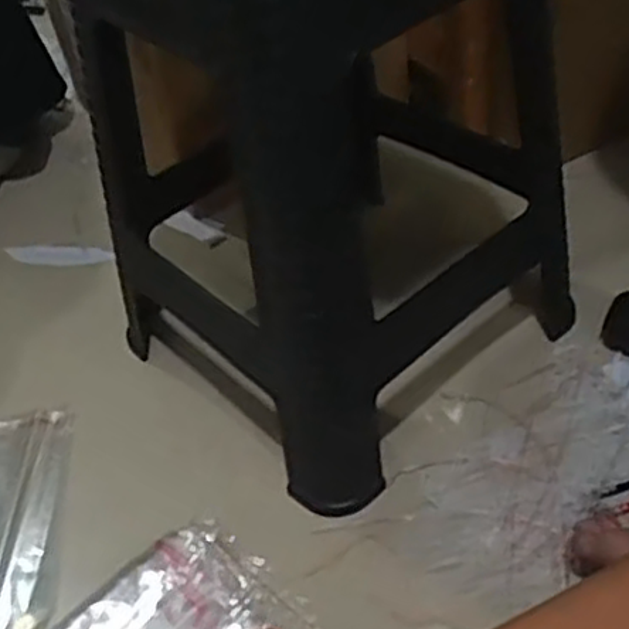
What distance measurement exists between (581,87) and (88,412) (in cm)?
66.8

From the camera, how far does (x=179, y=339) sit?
3.116ft

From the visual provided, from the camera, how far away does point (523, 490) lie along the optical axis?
77.9 centimetres

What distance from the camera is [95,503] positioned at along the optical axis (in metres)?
0.842

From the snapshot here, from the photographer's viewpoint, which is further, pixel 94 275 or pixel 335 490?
pixel 94 275

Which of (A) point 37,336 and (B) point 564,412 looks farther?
(A) point 37,336

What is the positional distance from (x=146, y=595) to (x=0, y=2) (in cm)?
79.0

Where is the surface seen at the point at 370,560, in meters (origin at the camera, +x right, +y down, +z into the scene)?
(0.046, 0.201, 0.749)

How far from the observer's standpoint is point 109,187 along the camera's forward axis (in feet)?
2.649

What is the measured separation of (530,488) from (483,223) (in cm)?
35.5

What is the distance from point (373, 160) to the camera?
102.3cm

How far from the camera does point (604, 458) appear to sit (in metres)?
0.793

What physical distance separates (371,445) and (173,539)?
0.188m

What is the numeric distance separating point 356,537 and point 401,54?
0.543 metres

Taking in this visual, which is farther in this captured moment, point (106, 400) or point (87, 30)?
point (106, 400)

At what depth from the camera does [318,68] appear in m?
0.908

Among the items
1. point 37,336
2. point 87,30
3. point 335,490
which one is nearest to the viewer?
point 87,30

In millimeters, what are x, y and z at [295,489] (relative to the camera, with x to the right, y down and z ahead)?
(-17, 153, 797)

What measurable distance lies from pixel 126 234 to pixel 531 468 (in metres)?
0.417

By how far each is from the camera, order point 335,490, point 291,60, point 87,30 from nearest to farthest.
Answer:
point 87,30
point 335,490
point 291,60

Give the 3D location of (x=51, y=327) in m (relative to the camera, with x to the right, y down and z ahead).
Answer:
(-0.300, 0.015, 1.022)

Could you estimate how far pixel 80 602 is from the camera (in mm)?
765

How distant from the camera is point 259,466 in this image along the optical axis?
83.7 centimetres
